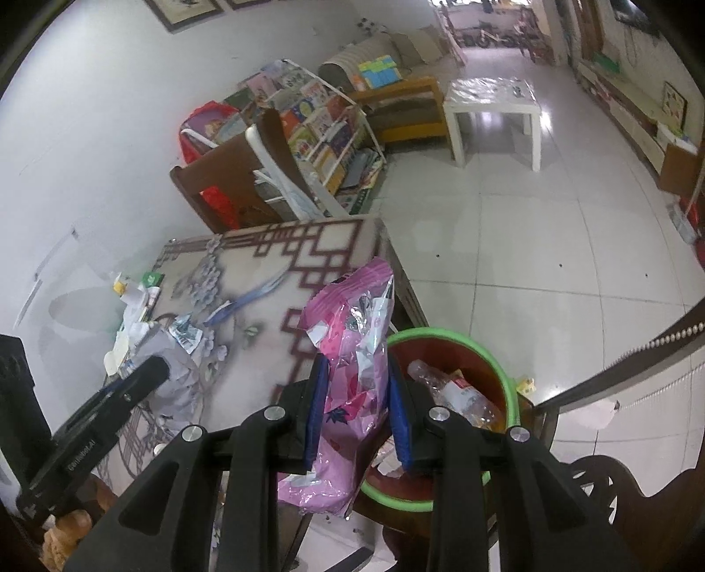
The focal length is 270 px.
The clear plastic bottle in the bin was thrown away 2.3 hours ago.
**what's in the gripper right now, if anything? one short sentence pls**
It's holding a crinkled pink plastic wrapper.

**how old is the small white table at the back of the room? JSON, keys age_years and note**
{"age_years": null, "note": "can't tell the table's age from a photo"}

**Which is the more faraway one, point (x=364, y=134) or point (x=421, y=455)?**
Checking point (x=364, y=134) against point (x=421, y=455), the farther from the camera turns out to be point (x=364, y=134).

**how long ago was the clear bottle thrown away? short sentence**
It was thrown away 2.3 hours ago.

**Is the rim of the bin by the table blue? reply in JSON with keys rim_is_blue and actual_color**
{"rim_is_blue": false, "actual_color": "green"}

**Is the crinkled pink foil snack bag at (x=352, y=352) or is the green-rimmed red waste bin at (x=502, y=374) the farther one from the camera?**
When the crinkled pink foil snack bag at (x=352, y=352) and the green-rimmed red waste bin at (x=502, y=374) are compared by camera distance, the farther is the green-rimmed red waste bin.

